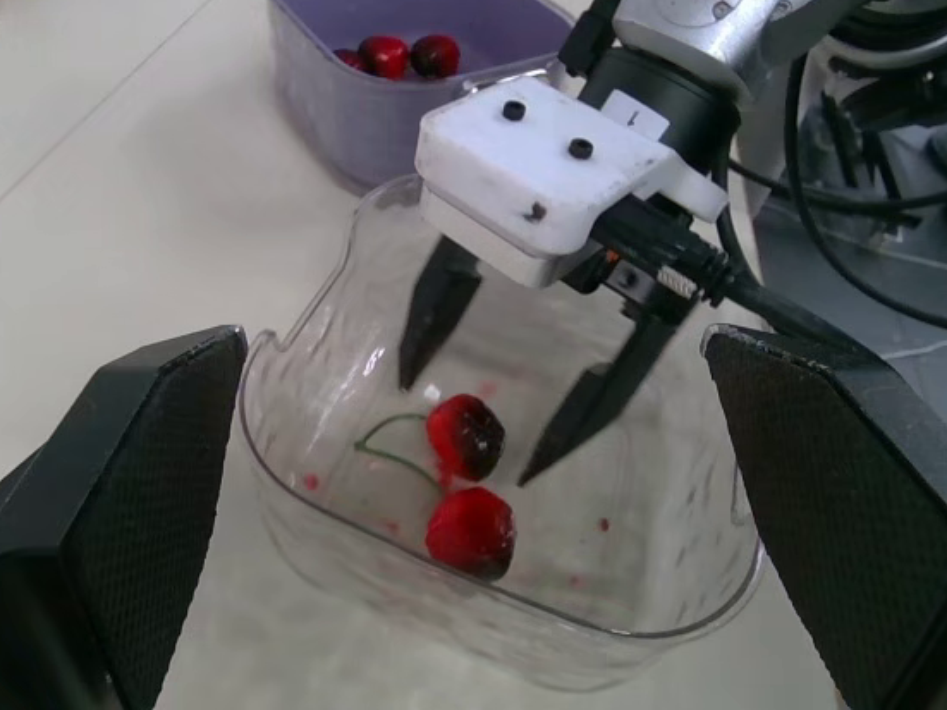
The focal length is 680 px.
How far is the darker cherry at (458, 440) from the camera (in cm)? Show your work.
Real span ≈ 2.7 cm
Endpoints: (432, 449), (502, 426)
Apparent span = √((502 − 432)² + (449 − 426)²) = 74 px
Distance = focal length × real span / apparent span = 680 × 2.7 / 74 = 24.8 cm
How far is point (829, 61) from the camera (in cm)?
24.5
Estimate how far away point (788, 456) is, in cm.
8.0
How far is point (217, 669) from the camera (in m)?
0.205
